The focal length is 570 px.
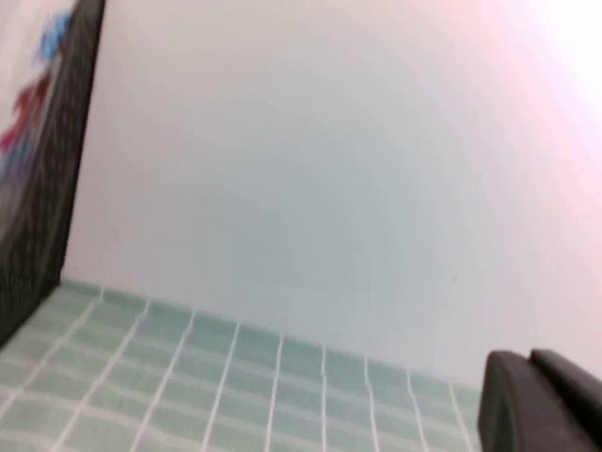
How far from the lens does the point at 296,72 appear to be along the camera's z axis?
1.635ft

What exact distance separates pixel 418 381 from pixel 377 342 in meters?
0.06

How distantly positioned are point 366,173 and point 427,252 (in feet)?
0.33

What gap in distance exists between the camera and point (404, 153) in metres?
0.52

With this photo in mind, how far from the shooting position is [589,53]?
48.6 centimetres

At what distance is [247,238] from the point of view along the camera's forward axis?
55.5cm

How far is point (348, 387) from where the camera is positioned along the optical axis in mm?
536

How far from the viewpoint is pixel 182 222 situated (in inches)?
21.69

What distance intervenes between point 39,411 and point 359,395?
0.27 meters

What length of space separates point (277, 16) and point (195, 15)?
70 millimetres

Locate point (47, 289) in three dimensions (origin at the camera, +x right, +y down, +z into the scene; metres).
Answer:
(-0.228, 0.052, 0.531)

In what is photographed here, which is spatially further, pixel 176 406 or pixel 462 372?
pixel 462 372

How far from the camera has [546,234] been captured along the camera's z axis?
0.55 m

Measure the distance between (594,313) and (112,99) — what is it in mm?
509

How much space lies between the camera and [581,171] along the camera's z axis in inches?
20.60

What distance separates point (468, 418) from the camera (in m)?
0.55

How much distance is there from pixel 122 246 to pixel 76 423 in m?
0.20

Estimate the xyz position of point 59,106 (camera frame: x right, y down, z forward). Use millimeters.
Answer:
(-188, -101, 460)

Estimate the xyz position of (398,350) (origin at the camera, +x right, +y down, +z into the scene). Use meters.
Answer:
(0.109, 0.123, 0.593)
